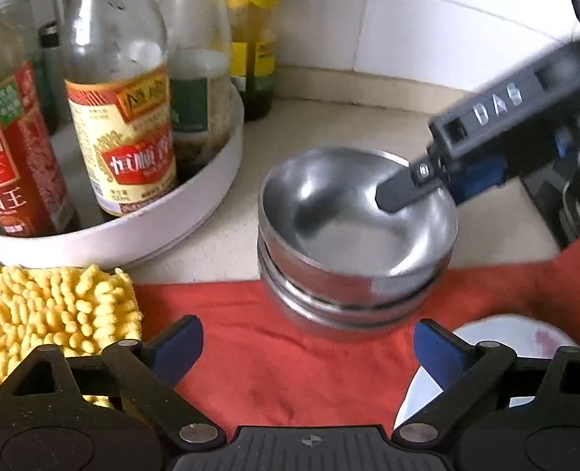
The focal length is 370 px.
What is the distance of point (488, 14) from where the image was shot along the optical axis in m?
0.372

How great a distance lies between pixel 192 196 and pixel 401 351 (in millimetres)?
180

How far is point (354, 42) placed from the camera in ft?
1.362

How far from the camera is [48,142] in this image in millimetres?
211

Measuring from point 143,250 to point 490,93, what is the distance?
9.28 inches

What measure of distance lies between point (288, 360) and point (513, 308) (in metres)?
0.175

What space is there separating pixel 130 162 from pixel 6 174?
85 mm

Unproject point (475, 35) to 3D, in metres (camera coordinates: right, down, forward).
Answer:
(0.239, -0.264, 0.396)

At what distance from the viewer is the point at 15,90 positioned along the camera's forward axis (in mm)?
161

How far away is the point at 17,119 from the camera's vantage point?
172 mm

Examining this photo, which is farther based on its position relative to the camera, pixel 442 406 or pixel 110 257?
pixel 110 257

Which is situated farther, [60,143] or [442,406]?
[60,143]

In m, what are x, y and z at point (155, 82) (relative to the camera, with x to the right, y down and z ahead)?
(-0.076, -0.085, 0.187)

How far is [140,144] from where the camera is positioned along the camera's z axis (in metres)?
0.205

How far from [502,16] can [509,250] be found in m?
0.321

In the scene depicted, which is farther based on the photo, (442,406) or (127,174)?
(127,174)

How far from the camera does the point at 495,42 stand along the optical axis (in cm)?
40.0

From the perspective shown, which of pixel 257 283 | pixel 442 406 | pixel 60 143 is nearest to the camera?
pixel 442 406

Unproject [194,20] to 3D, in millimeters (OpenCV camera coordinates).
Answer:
(-65, -142, 213)

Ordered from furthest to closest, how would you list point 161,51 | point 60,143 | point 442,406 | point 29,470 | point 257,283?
point 60,143 → point 257,283 → point 161,51 → point 442,406 → point 29,470

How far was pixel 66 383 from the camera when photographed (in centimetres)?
7.0

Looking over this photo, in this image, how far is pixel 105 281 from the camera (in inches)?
8.99
